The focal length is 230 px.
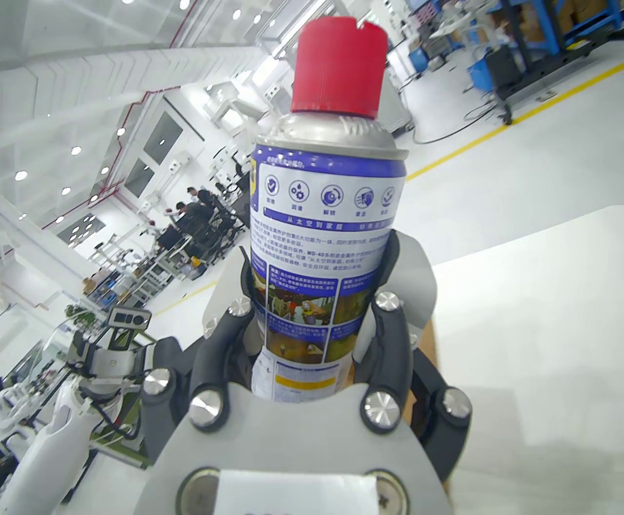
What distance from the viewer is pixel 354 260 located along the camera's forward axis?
0.274 feet

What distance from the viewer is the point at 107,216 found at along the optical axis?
5.642 meters

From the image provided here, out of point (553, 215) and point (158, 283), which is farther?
point (158, 283)

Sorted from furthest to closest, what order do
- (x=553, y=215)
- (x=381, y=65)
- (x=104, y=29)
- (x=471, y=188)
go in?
(x=104, y=29), (x=471, y=188), (x=553, y=215), (x=381, y=65)

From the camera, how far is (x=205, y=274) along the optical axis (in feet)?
14.269

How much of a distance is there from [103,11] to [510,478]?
15.974ft

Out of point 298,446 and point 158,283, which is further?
point 158,283

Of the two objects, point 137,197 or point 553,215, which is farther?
point 137,197

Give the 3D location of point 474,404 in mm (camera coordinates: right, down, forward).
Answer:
(243, 223, 309)

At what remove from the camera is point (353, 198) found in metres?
0.073

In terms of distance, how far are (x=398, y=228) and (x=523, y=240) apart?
4.408ft

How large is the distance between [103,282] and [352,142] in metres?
6.636

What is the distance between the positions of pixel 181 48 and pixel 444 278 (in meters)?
5.642

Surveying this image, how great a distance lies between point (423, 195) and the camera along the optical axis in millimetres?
1781

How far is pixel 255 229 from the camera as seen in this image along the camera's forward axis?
9.1 centimetres

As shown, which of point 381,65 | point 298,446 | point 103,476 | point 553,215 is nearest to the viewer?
point 298,446

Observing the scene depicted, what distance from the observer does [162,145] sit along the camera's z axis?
5.640 m

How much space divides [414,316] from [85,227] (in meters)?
7.474

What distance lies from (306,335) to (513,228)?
4.715ft

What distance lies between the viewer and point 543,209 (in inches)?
40.76

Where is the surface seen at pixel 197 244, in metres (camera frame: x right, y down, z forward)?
(-2.050, -0.075, 4.452)

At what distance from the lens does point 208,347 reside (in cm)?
7.2

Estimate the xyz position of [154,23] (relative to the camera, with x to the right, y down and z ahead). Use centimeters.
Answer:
(-227.0, -342.5, 322.8)
